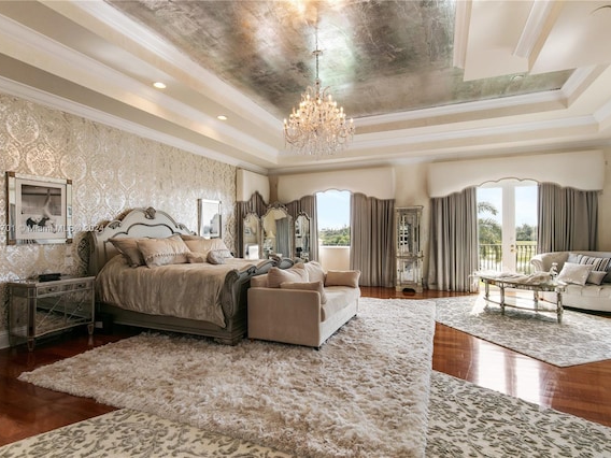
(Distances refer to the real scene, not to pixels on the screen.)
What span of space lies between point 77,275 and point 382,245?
539cm

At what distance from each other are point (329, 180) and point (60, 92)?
5012 millimetres

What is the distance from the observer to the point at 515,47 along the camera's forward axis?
127 inches

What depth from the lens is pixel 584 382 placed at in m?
2.65

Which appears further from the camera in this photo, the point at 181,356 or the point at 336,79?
the point at 336,79

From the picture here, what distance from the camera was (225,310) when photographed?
3449 millimetres

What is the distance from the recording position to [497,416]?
216cm

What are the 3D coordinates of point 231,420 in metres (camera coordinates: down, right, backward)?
(1.21, -0.46, -2.11)

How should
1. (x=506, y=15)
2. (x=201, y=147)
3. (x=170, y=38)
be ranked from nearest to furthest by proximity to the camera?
(x=506, y=15), (x=170, y=38), (x=201, y=147)

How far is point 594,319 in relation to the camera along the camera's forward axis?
433 cm

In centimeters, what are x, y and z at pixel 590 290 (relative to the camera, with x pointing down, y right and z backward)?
(87, 400, -463)

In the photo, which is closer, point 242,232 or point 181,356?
point 181,356

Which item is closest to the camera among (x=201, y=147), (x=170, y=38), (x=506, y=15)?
(x=506, y=15)

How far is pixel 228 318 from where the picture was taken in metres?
3.47

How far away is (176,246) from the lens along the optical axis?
4544 mm

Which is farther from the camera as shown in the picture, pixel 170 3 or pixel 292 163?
pixel 292 163

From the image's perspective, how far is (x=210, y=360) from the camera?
3071mm

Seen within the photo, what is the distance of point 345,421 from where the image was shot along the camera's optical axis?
206 centimetres

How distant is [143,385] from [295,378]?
1175 millimetres

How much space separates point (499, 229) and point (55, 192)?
23.8ft

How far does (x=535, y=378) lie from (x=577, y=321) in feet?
7.22

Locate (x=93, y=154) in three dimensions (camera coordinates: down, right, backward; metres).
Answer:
(-0.97, -2.76, -4.39)

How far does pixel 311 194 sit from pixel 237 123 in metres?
2.81
